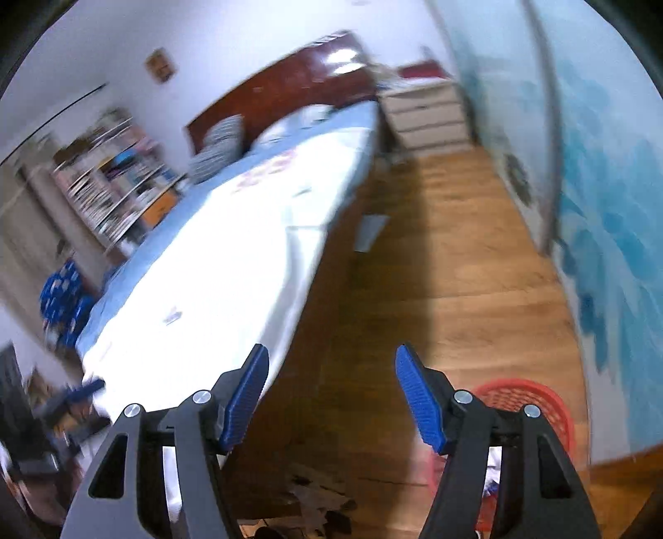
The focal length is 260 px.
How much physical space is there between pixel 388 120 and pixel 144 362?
168.9 centimetres

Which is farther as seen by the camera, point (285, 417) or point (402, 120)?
point (402, 120)

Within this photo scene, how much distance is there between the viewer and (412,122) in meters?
1.314

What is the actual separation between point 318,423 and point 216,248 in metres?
0.574

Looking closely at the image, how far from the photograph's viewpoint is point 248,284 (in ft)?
1.252

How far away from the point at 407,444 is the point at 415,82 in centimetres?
179.9

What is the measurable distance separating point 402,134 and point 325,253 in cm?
139.5

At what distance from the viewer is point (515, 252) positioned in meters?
0.759

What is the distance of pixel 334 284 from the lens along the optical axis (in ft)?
1.687

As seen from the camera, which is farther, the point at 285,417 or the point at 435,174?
the point at 435,174

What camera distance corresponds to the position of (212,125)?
1.799 meters

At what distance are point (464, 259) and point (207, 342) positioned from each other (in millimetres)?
865

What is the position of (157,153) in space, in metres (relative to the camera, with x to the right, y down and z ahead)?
(-2.026, -1.526, 2.146)

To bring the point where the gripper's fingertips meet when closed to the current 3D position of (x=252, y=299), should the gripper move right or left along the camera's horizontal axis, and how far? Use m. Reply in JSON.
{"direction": "left", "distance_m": 0.116}

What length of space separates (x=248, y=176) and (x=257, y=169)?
5.2cm

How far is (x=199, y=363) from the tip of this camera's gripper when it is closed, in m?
0.255

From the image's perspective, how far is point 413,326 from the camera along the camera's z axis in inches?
30.50

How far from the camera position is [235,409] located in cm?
7.3

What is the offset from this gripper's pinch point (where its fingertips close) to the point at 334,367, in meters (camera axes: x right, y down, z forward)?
(0.005, 0.230, 0.669)

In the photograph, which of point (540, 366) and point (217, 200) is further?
point (217, 200)

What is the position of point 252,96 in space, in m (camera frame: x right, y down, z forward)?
(-0.647, -1.519, 1.568)

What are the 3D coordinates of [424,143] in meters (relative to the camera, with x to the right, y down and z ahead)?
(0.602, -0.921, 1.404)

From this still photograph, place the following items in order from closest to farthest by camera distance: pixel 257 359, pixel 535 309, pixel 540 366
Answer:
pixel 257 359 → pixel 540 366 → pixel 535 309

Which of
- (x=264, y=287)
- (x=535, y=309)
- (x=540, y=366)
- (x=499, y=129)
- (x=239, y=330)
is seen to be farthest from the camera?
(x=499, y=129)

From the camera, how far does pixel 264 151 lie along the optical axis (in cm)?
141.3

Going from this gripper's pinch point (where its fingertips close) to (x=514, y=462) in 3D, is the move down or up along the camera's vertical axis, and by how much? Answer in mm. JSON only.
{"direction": "down", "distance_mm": 19}

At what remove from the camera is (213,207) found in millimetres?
975
